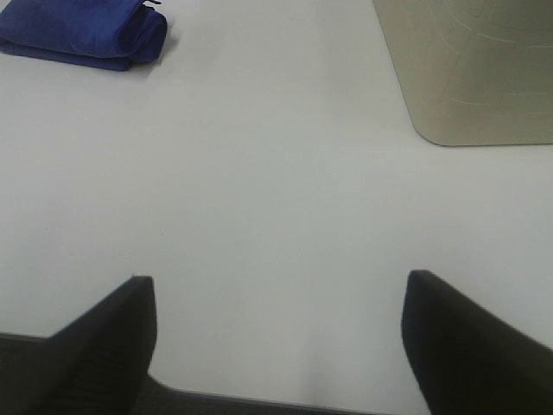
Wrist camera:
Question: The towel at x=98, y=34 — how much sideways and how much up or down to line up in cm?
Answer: Approximately 18.2 cm to the left and 6.4 cm up.

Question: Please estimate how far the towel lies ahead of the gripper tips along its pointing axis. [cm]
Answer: That'd be 40.1 cm.

